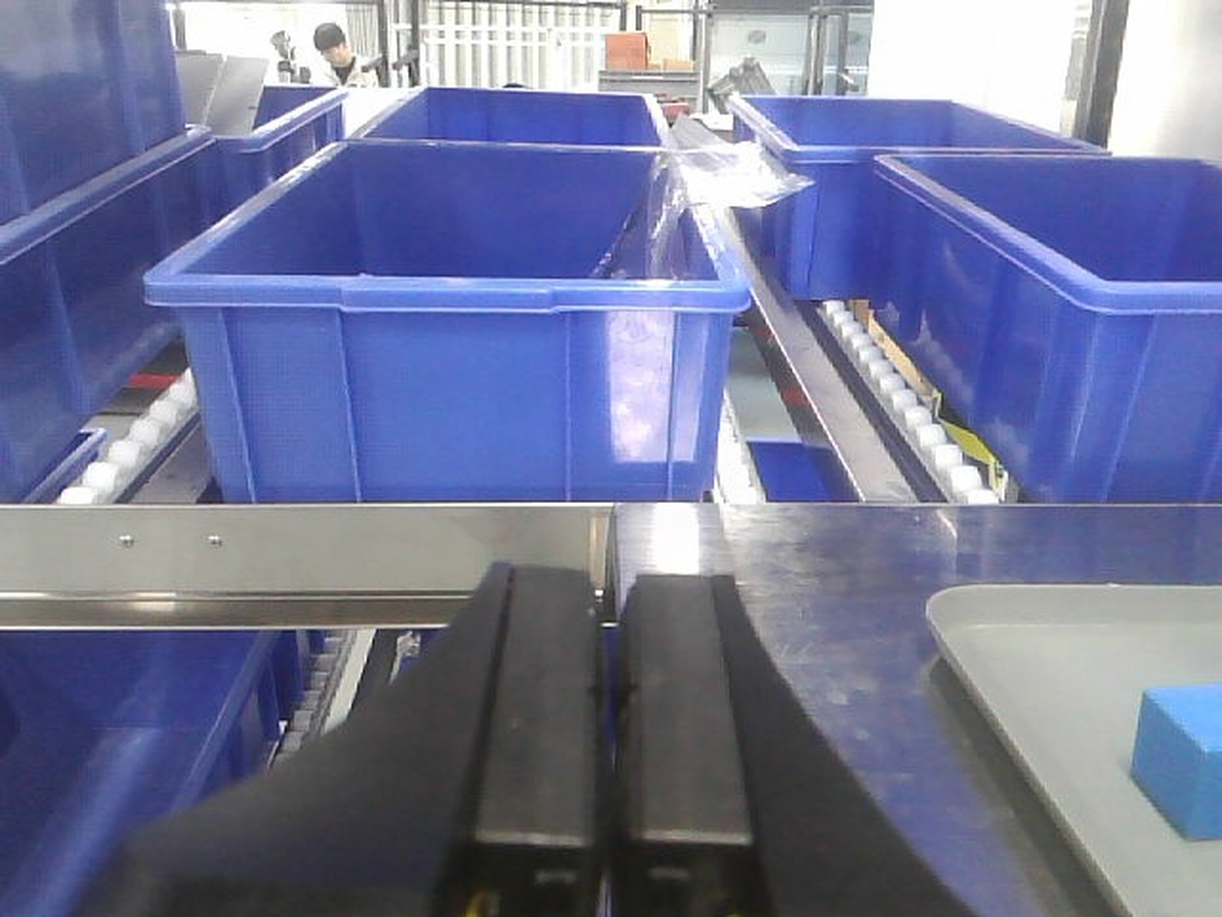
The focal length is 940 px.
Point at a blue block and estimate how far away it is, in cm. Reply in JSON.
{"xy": [1177, 753], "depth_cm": 31.1}
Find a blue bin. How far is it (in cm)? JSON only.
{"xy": [405, 329], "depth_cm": 56.9}
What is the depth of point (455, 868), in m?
0.065
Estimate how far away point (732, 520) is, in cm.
53.1
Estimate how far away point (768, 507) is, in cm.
54.8
